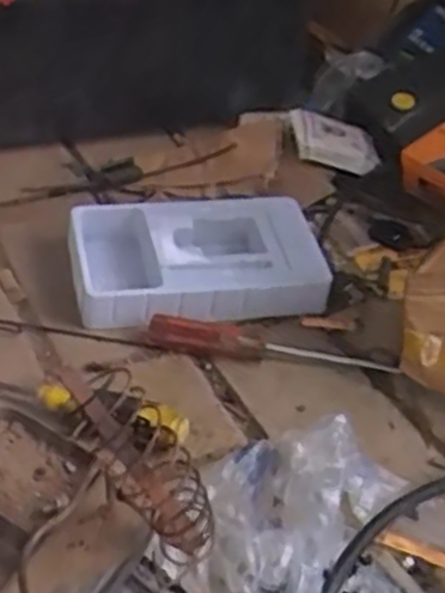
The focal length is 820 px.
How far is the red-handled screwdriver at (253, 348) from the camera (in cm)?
54.4
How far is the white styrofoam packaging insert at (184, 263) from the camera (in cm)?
60.1
